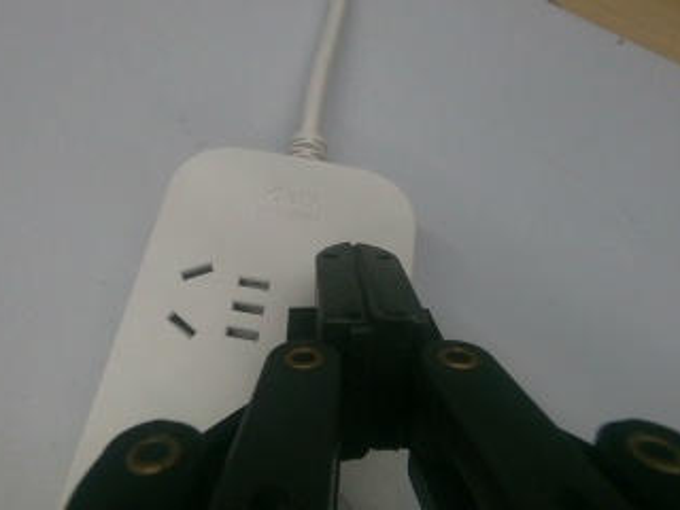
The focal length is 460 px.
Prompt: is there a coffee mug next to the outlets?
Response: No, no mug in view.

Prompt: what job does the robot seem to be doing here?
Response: It seems to be working at a power strip, possibly plugging something in or unplugging it.

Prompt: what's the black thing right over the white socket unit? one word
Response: Gripper

Prompt: How far does point (52, 47) lie from the point of view of this shot in centimeters? Just the number.
Response: 17.2

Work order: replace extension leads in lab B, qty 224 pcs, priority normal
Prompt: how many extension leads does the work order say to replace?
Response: The work order says to replace 224 pcs.

